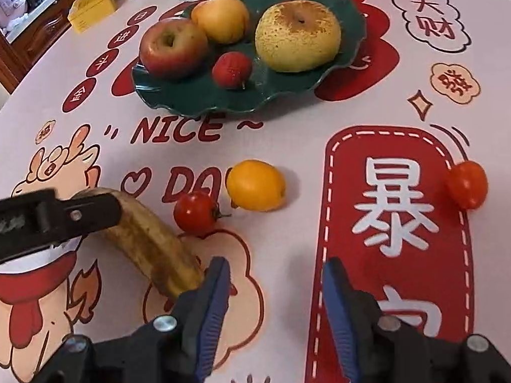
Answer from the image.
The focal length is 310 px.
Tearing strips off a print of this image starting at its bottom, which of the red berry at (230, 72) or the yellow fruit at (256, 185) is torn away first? the yellow fruit
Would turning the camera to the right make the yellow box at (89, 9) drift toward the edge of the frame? yes
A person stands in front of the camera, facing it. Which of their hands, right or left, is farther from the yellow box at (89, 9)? left
